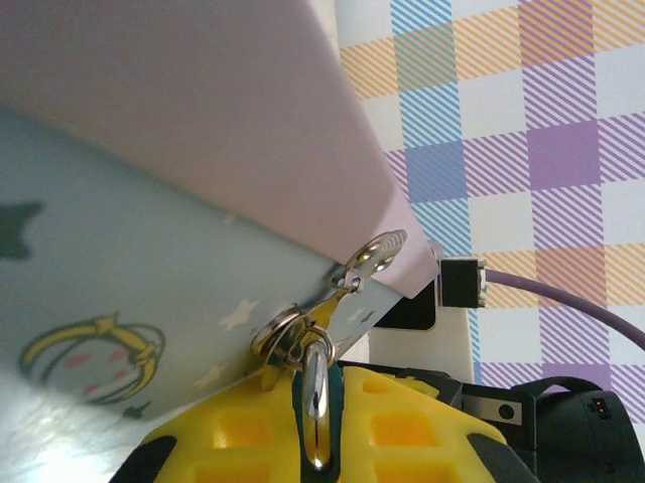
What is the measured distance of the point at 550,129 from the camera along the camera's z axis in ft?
1.846

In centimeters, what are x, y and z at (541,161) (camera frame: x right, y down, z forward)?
(32.7, -11.8, 57.1)

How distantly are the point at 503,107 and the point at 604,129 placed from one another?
0.135m

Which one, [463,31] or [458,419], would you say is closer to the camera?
[458,419]

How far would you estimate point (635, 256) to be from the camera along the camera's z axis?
545mm

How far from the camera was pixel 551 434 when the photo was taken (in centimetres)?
20.8

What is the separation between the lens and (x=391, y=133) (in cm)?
63.7

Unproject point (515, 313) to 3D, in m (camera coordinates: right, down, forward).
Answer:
(0.306, 0.109, 0.606)

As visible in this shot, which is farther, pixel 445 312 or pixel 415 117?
pixel 415 117

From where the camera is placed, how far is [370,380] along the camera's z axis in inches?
3.25

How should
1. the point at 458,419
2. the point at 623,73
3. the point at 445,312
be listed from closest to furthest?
the point at 458,419 → the point at 445,312 → the point at 623,73

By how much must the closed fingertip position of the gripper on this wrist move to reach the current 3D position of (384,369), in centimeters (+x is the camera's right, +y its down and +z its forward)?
(3.1, 2.4, 9.1)

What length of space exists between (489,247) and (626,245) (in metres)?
0.178

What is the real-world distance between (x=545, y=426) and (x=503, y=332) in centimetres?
43.8

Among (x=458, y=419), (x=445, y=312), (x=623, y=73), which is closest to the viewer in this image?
(x=458, y=419)

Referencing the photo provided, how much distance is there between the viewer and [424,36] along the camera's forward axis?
0.605 metres

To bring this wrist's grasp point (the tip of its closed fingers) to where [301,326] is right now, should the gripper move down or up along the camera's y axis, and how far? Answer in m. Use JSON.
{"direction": "up", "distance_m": 0.017}

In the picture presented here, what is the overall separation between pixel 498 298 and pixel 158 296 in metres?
0.637

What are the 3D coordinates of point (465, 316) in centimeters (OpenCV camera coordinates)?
(7.1, 3.6, 19.0)

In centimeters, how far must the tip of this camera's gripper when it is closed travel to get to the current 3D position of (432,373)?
9.9

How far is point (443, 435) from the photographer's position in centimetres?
6.5

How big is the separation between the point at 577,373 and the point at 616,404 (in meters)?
0.450

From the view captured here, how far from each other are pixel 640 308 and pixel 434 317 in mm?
544

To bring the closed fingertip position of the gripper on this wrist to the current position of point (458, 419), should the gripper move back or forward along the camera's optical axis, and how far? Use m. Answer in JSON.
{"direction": "back", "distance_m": 0.026}

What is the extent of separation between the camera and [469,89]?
0.592 meters

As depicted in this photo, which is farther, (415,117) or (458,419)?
(415,117)

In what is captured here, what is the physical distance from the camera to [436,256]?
0.183 m
